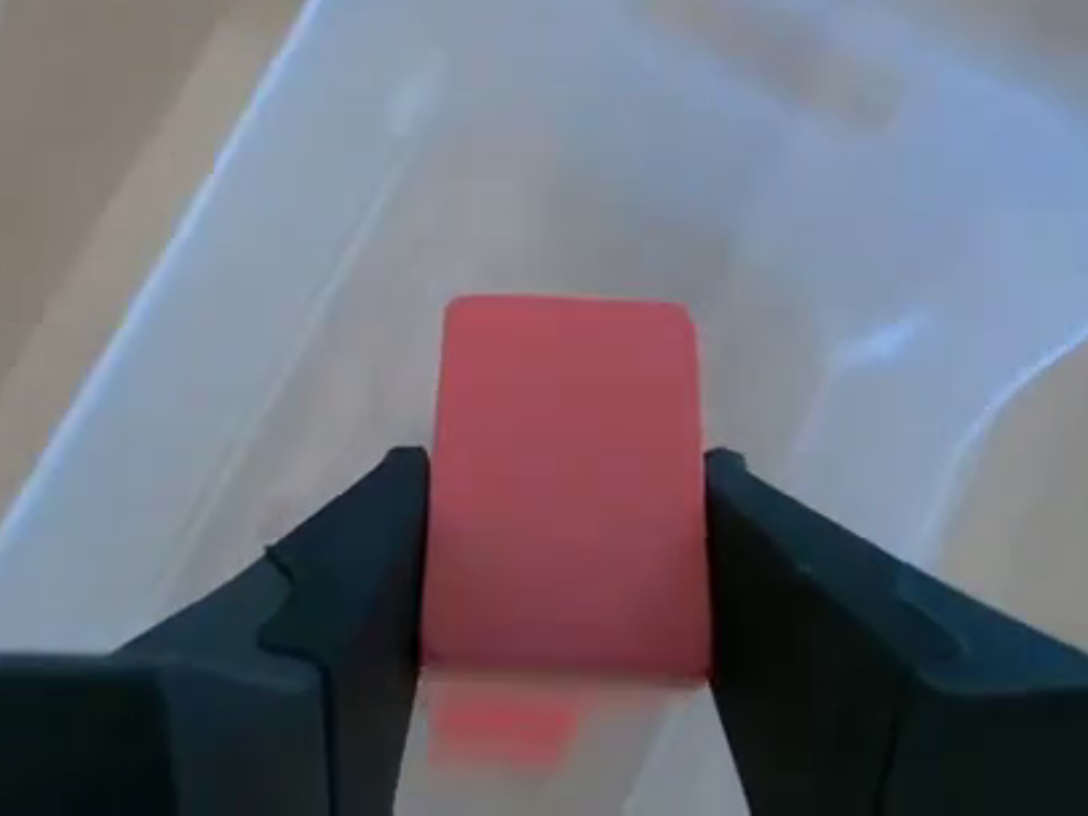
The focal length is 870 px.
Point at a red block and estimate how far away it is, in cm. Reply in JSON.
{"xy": [568, 512], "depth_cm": 9.2}
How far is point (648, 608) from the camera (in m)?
0.089
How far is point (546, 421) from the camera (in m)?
0.096
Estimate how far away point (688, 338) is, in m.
0.101
